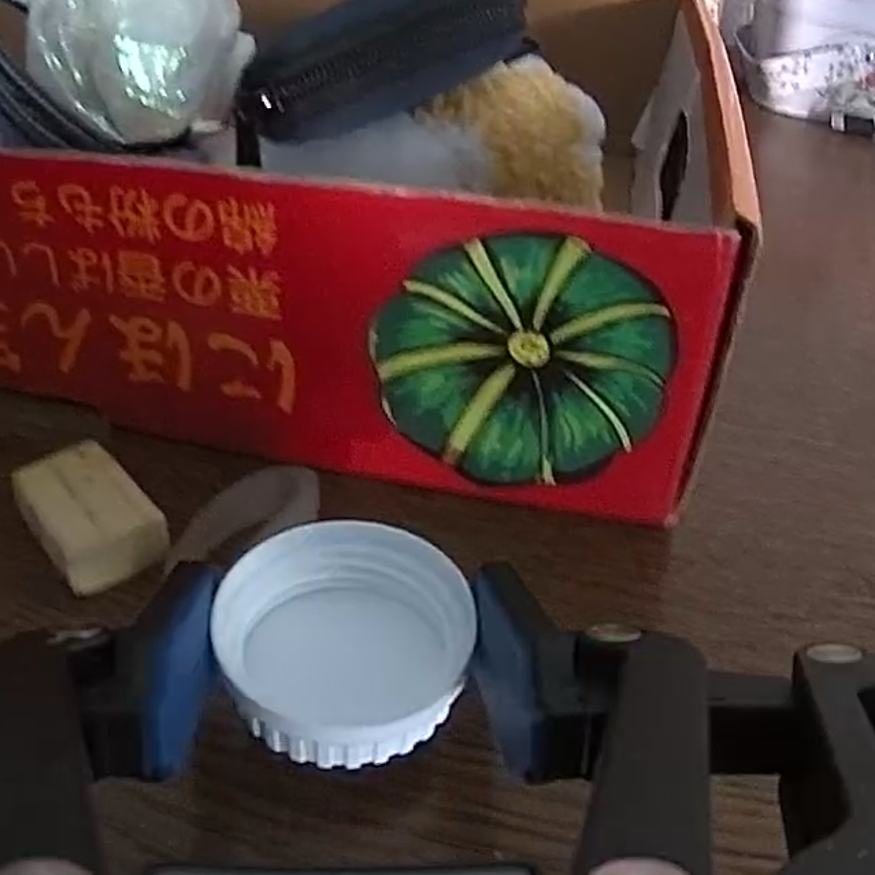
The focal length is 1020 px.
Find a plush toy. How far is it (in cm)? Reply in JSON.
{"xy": [544, 128], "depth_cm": 26.8}
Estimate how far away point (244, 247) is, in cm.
19.8
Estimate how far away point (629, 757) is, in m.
0.07
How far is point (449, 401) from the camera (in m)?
0.20
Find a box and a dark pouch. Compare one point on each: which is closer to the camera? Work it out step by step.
Box: pixel (505, 351), depth ≈ 19.5 cm
Dark pouch: pixel (392, 48), depth ≈ 21.5 cm
Compare the depths: 19.5 < 21.5
Answer: box
